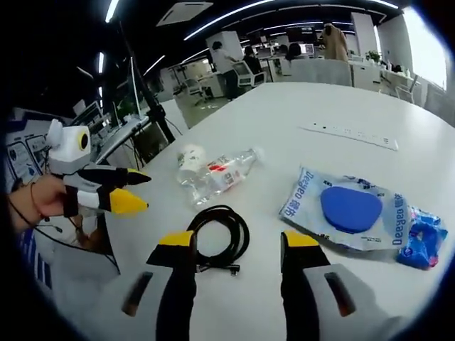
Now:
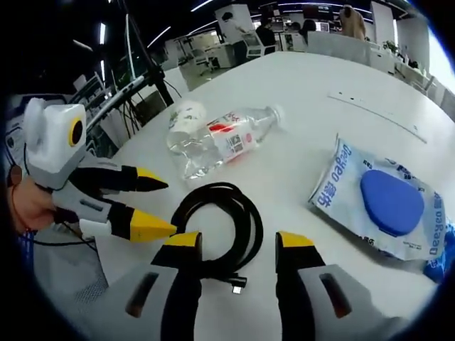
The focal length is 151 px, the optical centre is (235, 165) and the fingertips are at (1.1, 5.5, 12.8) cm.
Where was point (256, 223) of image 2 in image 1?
[244, 229]
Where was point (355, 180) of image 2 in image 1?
[315, 196]
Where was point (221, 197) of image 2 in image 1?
[220, 216]
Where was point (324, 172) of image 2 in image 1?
[289, 193]
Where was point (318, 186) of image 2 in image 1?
[285, 203]
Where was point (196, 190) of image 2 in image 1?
[202, 211]
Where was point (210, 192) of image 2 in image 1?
[212, 212]
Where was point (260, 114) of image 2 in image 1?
[245, 154]
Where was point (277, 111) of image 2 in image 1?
[257, 151]
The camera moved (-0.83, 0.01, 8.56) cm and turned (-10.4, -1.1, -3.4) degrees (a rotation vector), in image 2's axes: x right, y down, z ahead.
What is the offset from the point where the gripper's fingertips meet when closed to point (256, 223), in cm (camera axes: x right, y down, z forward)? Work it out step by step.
Match in image 1: (244, 229)
Lens distortion: too large to triangulate
Depth by eye ≈ 14.8 cm
Right of the camera ≈ 2.2 cm
Down from the camera ≈ 6.1 cm
Offset = (right, down, depth) - fingertips = (2.2, 6.1, 14.8) - (1.1, 5.5, 12.8) = (1.1, 0.6, 2.0) cm
Between the fingers? no
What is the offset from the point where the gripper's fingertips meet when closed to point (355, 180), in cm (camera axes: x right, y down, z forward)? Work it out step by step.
Match in image 1: (315, 196)
Lens distortion: too large to triangulate
Depth by eye ≈ 13.4 cm
Right of the camera ≈ 14.0 cm
Down from the camera ≈ 1.7 cm
Offset = (right, down, depth) - fingertips = (14.0, 1.7, 13.4) - (1.1, 5.5, 12.8) = (12.9, -3.8, 0.6) cm
Between the fingers? no
